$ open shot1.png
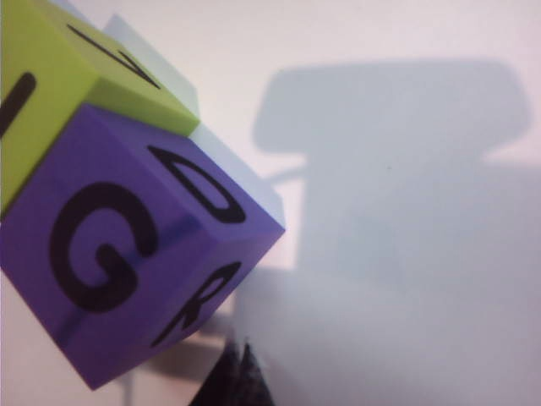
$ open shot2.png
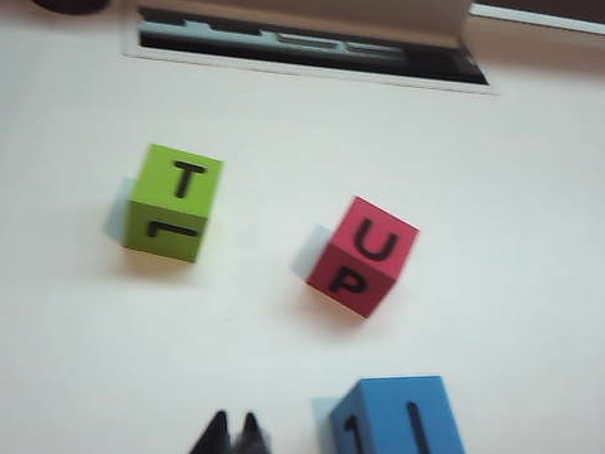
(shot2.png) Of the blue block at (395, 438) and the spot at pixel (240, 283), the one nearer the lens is the blue block at (395, 438).
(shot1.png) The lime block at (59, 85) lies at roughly 0.09 m from the camera.
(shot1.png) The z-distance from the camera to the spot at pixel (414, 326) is 0.12 m.
